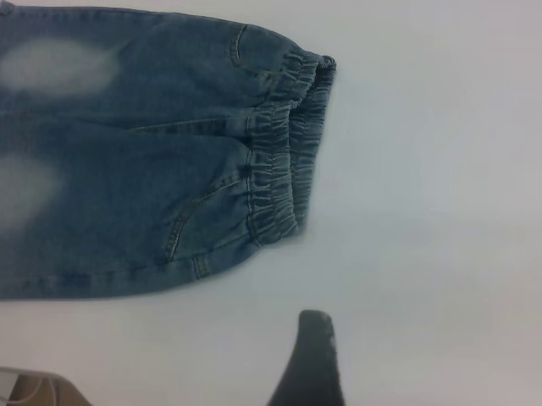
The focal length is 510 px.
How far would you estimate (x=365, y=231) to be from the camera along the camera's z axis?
0.470 metres

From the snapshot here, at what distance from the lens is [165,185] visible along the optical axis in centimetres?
51.2

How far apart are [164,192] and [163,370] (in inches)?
6.75

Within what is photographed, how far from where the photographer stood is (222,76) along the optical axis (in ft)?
1.822

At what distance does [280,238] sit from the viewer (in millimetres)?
470

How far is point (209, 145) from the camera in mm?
530

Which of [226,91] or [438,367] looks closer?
[438,367]

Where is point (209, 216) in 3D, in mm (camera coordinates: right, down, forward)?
(-54, 9, 489)

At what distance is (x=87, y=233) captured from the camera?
499mm

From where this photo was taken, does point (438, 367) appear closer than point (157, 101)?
Yes

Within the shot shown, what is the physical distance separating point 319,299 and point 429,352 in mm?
96

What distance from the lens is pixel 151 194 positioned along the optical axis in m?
0.509

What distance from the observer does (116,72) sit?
581 millimetres

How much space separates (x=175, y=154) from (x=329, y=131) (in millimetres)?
161

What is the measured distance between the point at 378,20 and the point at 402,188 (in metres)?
0.223

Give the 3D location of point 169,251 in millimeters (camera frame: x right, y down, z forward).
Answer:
(-89, 41, 478)

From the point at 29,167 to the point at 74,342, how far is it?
0.658 ft

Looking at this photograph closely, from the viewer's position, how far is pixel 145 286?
0.463 metres

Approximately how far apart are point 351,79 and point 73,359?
0.392 m

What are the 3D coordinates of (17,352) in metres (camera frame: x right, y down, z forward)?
(-0.217, 0.126, 0.454)
